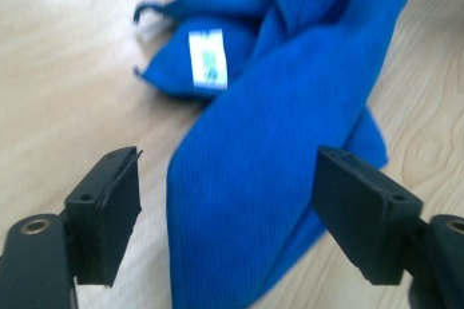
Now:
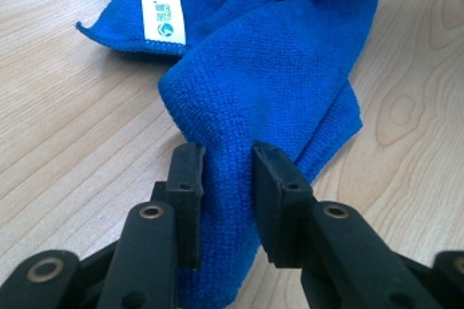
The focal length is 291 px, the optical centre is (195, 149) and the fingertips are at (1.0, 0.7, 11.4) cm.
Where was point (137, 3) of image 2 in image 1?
[185, 50]
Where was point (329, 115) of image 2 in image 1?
[350, 147]
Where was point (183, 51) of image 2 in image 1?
[224, 92]
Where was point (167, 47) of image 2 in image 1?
[212, 89]
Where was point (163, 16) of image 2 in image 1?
[209, 61]
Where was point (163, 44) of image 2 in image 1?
[209, 86]
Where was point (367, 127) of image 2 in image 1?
[393, 165]
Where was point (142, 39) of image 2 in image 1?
[189, 81]
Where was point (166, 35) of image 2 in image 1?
[211, 78]
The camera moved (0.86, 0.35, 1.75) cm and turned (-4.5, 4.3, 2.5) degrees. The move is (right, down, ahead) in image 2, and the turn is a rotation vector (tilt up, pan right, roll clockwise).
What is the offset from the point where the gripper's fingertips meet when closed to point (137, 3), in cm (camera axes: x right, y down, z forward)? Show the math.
In image 1: (185, 50)
Lens distortion: small
With the camera's turn undone = (185, 50) rotated by (4.5, -4.3, -2.5) degrees = (157, 24)
Shift in y = 24 - 3 = 21 px
Pixels from centre = 24 - 149 = -125 px
Depth = (focal length · move down - pixels from centre · move ahead) / shift = (291 · 0.35 - (-125) · 1.75) / 21 = (101.85 - (-218.75)) / 21 = 320.6 / 21 = 15.3 cm
Right of the camera = (x - centre x) · depth / focal length = (137 - 195) · 15.3 / 291 = -3.0 cm
Down from the camera = (y - centre y) · depth / focal length = (3 - 149) · 15.3 / 291 = -7.7 cm
Offset = (right, down, depth) - fingertips = (-3.0, -7.7, 15.3) - (1.0, 0.7, 11.4) = (-4.0, -8.4, 3.9) cm
Between the fingers? no
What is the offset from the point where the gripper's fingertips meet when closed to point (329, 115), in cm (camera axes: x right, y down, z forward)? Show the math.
In image 1: (350, 147)
Lens distortion: small
With the camera's turn undone = (350, 147) rotated by (4.5, -4.3, -2.5) degrees = (323, 118)
Shift in x = 323 - 329 = -6 px, too small to triangulate
Estimated depth ≈ 13.5 cm
Right of the camera = (x - centre x) · depth / focal length = (329 - 195) · 13.5 / 291 = 6.2 cm
Down from the camera = (y - centre y) · depth / focal length = (115 - 149) · 13.5 / 291 = -1.6 cm
Offset = (right, down, depth) - fingertips = (6.2, -1.6, 13.5) - (1.0, 0.7, 11.4) = (5.2, -2.3, 2.1) cm
Between the fingers? no
